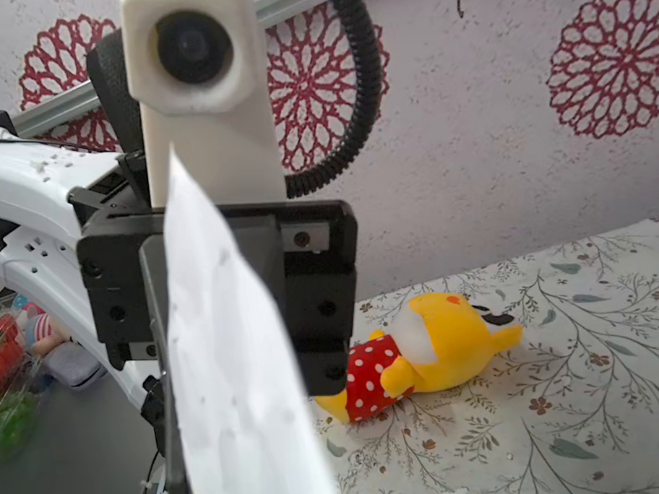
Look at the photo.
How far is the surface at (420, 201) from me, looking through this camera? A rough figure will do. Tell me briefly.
Maybe 73 cm.
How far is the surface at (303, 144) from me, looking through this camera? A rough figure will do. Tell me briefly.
Maybe 68 cm.
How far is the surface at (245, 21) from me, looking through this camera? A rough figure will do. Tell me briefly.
Maybe 12 cm.
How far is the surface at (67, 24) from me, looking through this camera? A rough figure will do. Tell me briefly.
Maybe 58 cm.
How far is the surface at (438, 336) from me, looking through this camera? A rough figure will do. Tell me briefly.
Maybe 48 cm.
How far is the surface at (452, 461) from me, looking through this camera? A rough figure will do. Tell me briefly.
Maybe 46 cm.
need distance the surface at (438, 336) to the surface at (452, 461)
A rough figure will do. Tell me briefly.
I'd say 11 cm.
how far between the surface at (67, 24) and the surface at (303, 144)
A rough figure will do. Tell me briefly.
Looks like 33 cm.
